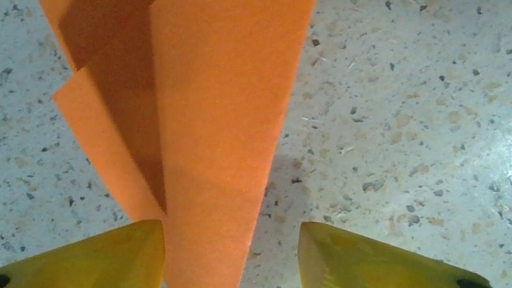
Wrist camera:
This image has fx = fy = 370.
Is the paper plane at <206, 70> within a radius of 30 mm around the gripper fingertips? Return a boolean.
False
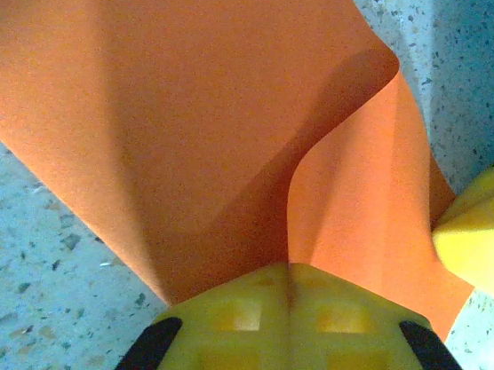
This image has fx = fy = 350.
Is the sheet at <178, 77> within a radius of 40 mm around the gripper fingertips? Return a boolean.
False
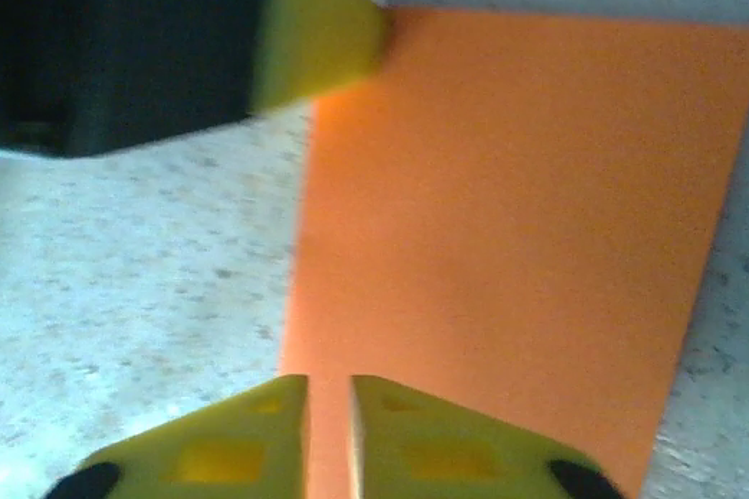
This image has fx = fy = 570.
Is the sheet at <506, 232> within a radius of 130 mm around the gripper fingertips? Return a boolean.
True
